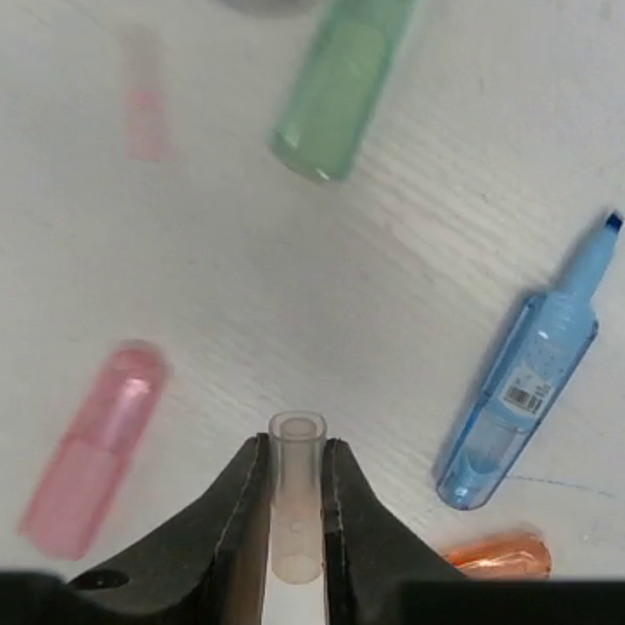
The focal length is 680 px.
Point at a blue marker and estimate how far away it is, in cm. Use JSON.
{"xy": [523, 386], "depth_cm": 23.5}
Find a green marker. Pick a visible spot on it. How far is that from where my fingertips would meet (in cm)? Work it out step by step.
Where the fingertips would meet: pixel (298, 452), depth ≈ 14.9 cm
Green marker: pixel (348, 75), depth ≈ 21.2 cm
Forward = object depth − fingertip depth = 21.2 − 14.9 = 6.3 cm
Right of the fingertips ≈ 1.3 cm
Down from the fingertips ≈ -11.1 cm
Total distance = √(forward² + right² + down²) = √(6.3² + 1.3² + (-11.1)²) = 12.8 cm
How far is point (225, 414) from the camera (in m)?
0.251
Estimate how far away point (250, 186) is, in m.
0.231
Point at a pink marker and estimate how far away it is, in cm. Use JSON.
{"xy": [92, 451], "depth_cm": 24.4}
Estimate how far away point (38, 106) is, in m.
0.225
